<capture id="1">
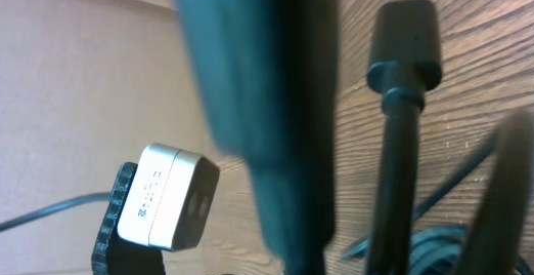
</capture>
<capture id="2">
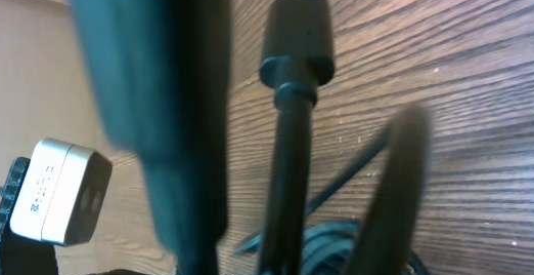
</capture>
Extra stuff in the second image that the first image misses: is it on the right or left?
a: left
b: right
b
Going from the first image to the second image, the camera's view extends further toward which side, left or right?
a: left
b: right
b
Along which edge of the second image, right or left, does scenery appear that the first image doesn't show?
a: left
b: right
b
